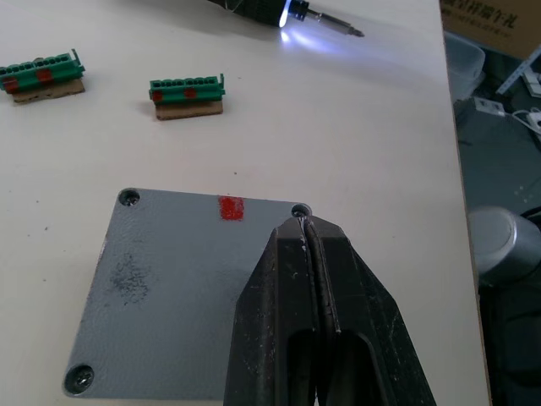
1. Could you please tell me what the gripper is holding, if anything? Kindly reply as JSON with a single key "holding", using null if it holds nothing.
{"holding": null}
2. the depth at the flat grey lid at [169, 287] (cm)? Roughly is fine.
That's 11 centimetres.
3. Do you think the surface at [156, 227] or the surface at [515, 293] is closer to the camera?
The surface at [156, 227].
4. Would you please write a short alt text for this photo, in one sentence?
A black robot gripper reaches over a flat grey panel on a white table, with green connectors and a lit screwdriver tool beyond it.
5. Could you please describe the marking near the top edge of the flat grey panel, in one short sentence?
There is a small, roughly square red mark near its top edge.
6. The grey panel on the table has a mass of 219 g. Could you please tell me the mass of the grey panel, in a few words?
219 g
